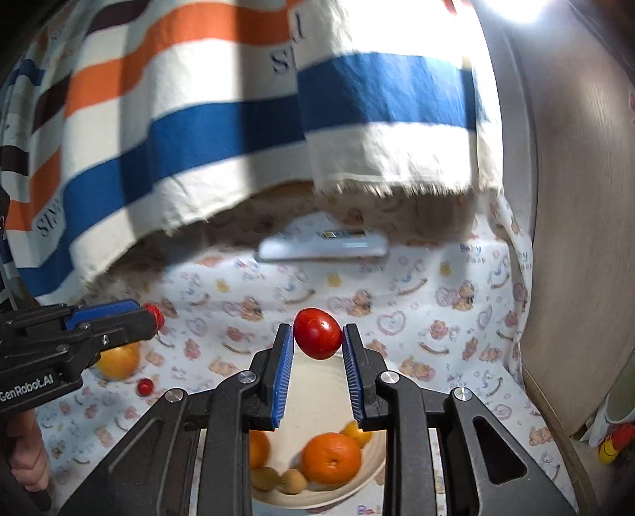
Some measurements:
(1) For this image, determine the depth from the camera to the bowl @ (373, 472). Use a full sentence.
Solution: From where the picture was taken, the bowl @ (373, 472) is about 13.7cm away.
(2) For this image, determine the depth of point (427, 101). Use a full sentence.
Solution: From where the picture was taken, point (427, 101) is about 13.9cm away.
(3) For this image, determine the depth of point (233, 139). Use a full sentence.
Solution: From where the picture was taken, point (233, 139) is about 21.3cm away.
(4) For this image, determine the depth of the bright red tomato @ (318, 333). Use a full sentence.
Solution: From where the picture was taken, the bright red tomato @ (318, 333) is about 11.6cm away.
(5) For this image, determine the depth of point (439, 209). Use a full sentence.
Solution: From where the picture was taken, point (439, 209) is about 25.6cm away.
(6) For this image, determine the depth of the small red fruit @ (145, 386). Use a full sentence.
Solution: From where the picture was taken, the small red fruit @ (145, 386) is about 23.8cm away.
